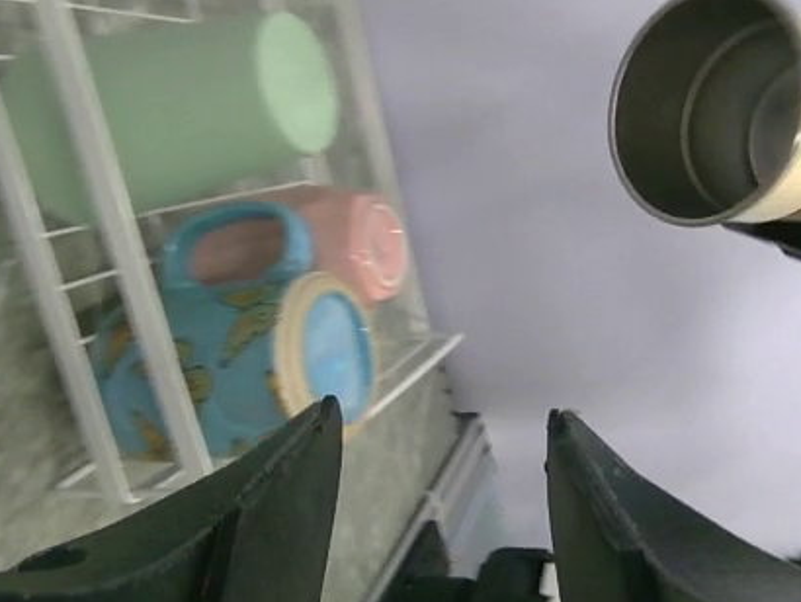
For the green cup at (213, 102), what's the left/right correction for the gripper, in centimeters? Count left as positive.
+10.2
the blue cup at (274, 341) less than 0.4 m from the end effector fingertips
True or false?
true
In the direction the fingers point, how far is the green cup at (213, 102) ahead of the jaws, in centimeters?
18.6
